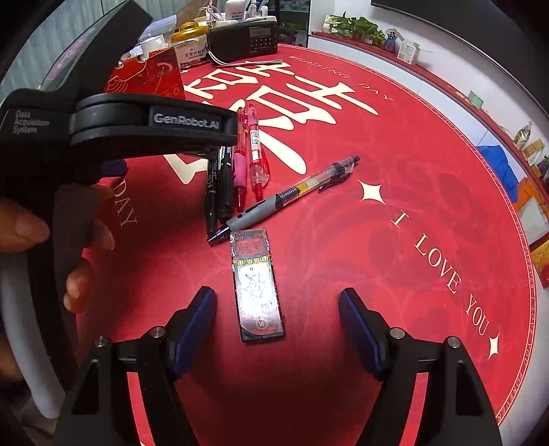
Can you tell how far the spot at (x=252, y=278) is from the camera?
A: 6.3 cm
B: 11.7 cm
B
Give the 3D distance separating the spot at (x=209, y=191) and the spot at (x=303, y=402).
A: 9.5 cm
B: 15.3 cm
B
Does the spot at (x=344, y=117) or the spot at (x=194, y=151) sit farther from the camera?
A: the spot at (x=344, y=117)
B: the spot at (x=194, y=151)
A
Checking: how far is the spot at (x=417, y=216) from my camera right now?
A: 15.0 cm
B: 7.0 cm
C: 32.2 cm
A
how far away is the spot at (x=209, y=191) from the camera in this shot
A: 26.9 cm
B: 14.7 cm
B
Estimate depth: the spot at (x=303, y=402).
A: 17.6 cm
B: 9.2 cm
B
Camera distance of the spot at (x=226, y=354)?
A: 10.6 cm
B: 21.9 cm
A
